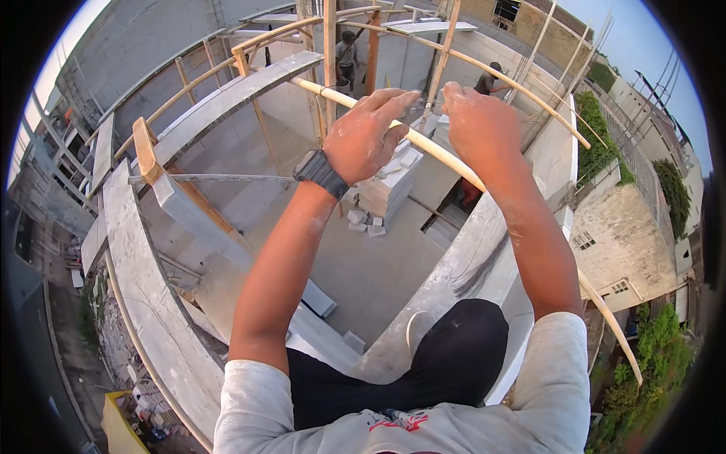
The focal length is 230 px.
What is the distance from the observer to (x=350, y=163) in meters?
0.26

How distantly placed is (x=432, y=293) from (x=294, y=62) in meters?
1.73

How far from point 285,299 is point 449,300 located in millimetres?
624

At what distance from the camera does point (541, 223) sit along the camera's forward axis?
0.655 feet

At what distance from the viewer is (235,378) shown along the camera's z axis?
0.692 ft

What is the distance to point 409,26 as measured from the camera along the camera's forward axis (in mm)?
1771

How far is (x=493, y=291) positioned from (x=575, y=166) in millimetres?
1466

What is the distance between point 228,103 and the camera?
114.1 centimetres

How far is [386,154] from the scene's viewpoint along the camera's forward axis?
28.4cm

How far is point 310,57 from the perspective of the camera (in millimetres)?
1356

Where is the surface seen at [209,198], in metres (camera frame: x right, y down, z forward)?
(-1.459, -0.308, 1.855)

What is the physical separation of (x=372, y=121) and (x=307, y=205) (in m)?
0.12

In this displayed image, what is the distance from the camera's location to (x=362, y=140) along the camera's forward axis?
25.4 centimetres

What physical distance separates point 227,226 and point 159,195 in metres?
1.74

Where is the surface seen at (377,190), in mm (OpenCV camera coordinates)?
(145, -385, 2220)

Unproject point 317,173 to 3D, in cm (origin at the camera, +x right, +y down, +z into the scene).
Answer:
(-5.1, -6.3, 25.2)

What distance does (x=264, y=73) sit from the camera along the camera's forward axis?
1.30m
